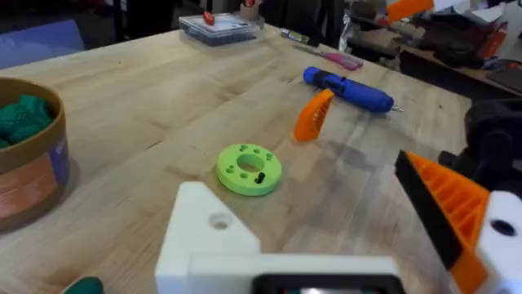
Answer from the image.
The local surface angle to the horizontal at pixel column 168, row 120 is 0°.
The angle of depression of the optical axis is 36°.
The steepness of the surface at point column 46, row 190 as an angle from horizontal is 84°.
